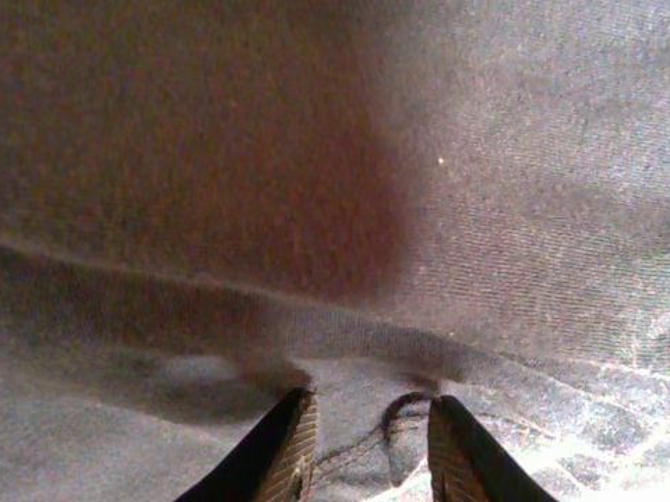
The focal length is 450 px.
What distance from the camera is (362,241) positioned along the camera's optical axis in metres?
0.074

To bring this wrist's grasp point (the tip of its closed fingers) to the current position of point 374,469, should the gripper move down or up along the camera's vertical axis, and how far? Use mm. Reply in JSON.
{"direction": "down", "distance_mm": 19}

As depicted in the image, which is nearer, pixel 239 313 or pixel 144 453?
pixel 239 313

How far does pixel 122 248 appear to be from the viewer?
2.81 inches

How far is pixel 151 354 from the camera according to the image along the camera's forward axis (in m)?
0.085

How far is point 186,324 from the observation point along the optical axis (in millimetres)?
82

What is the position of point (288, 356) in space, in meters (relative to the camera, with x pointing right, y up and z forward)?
(-0.009, -0.020, 0.089)

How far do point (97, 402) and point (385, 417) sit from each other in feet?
0.196

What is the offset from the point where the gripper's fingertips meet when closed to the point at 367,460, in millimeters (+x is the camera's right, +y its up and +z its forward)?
(0, -17, 14)

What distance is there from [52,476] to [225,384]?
0.149 feet

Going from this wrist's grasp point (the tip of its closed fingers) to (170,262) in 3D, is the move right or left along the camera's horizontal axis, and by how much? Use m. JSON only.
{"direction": "left", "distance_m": 0.033}

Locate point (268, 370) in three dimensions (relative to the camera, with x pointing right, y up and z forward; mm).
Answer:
(-13, -24, 91)

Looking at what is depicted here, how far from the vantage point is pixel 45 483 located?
10.3cm

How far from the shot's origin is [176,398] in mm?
93

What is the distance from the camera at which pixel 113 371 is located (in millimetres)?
86

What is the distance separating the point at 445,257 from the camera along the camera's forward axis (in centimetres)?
7.6

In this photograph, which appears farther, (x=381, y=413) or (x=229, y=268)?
(x=381, y=413)

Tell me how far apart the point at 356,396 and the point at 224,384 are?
28 millimetres

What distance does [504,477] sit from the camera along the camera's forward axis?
2.28 inches

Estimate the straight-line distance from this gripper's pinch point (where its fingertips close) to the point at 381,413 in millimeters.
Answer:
9

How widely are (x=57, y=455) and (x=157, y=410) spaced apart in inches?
0.96

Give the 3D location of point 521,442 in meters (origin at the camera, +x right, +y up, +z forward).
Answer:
(0.047, -0.048, 0.109)

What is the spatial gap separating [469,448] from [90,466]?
0.272ft

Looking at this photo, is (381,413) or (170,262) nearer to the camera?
(170,262)
